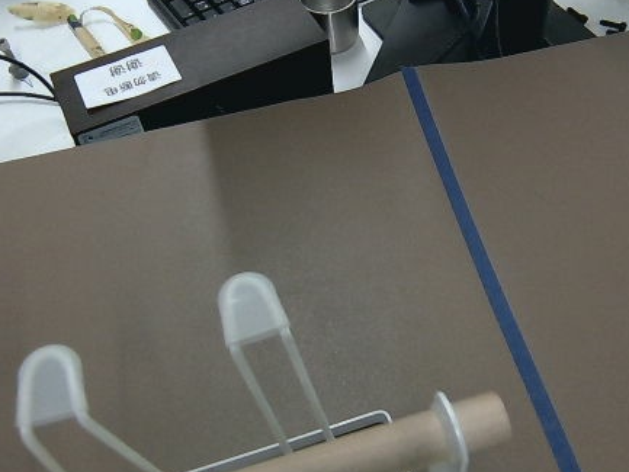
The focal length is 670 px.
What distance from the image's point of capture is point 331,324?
387 mm

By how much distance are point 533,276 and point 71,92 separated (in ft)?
1.317

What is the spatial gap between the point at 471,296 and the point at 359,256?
0.072m

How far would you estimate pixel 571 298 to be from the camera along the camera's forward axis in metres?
0.383

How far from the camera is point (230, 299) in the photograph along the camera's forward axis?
22.2 cm

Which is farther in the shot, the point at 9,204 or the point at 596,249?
the point at 9,204

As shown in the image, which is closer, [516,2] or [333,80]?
[516,2]

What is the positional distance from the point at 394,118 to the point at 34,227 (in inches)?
9.89

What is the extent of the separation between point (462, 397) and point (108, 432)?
19.0 cm

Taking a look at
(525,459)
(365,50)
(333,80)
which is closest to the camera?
(525,459)

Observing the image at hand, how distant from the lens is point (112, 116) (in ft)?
1.802

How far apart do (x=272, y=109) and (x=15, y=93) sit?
32.1 cm

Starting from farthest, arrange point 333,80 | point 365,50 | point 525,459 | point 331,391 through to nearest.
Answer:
point 365,50 → point 333,80 → point 331,391 → point 525,459

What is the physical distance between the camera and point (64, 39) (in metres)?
0.710

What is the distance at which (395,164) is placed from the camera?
1.470 feet

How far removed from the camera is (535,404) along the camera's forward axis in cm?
35.0

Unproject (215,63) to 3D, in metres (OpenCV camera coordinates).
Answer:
(-0.083, -0.147, 0.574)

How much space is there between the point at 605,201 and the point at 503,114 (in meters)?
0.095

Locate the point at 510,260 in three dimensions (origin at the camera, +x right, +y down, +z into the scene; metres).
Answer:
(0.118, 0.015, 0.400)

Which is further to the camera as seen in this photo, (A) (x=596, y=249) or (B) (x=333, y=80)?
(B) (x=333, y=80)

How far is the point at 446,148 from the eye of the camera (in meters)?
0.452

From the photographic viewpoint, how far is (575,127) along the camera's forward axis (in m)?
0.454

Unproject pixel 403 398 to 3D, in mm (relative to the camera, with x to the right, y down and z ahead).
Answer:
(48, 87, 359)
